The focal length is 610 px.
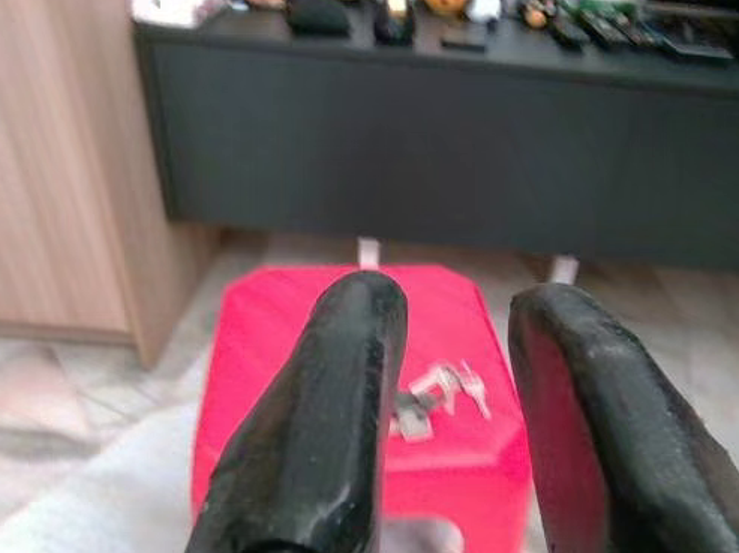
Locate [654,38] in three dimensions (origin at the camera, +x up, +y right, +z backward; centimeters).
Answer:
(41.5, 49.5, -102.3)

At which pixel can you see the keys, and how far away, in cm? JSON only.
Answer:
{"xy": [436, 390], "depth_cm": 51.1}

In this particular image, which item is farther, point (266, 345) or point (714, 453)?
point (266, 345)

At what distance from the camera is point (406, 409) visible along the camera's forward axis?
0.482 m

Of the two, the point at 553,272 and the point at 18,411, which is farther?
the point at 553,272

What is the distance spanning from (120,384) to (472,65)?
80.3 centimetres

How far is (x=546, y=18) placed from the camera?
3.625 ft

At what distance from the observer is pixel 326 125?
99.1 cm

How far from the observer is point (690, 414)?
0.203 ft

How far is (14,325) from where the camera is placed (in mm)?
1096

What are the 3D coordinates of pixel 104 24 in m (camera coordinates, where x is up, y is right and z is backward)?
(0.360, -0.378, -0.892)

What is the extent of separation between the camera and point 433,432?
47.6cm

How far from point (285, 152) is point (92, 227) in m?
0.320

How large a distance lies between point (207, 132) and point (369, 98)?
27.8 cm

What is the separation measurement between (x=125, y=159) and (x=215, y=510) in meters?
0.996

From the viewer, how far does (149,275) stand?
1076 millimetres

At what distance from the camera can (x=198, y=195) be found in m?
1.096

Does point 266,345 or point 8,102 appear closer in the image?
point 266,345
